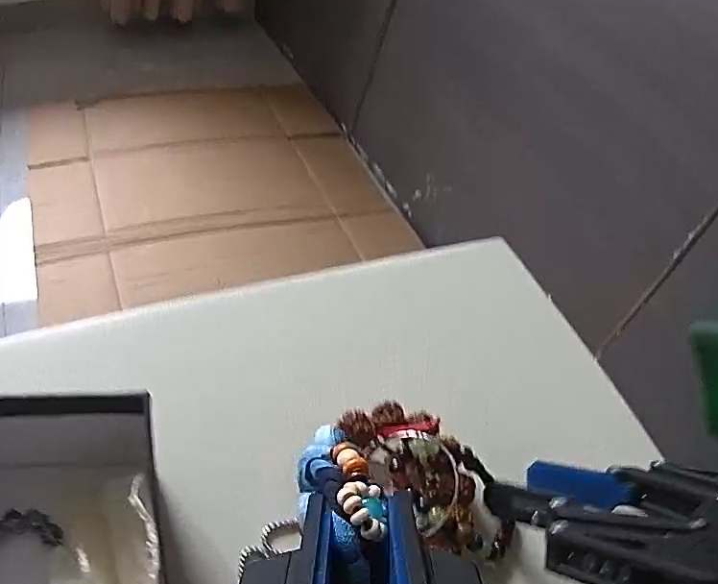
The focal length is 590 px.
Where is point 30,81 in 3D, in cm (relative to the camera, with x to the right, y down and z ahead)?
(-79.0, -53.6, 121.5)

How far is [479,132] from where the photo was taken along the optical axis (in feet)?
3.123

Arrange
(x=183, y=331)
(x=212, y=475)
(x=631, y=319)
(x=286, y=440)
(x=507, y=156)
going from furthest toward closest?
1. (x=507, y=156)
2. (x=631, y=319)
3. (x=183, y=331)
4. (x=286, y=440)
5. (x=212, y=475)

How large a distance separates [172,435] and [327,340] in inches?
4.11

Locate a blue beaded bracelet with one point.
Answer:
[345, 544]

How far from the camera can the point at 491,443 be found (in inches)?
12.19

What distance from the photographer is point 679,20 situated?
596 mm

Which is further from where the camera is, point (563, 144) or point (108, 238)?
point (108, 238)

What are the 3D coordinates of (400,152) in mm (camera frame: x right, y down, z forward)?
(83, -280, 1157)

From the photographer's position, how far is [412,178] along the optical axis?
3.743 feet

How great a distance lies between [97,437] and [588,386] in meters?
0.289

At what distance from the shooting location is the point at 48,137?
1.092 meters

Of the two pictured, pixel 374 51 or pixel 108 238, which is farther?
pixel 374 51

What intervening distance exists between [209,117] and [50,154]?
0.367 metres

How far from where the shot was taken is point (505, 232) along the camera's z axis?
939mm

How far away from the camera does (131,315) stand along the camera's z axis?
1.004ft

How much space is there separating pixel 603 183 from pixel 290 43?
1052 millimetres

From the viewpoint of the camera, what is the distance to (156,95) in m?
1.276
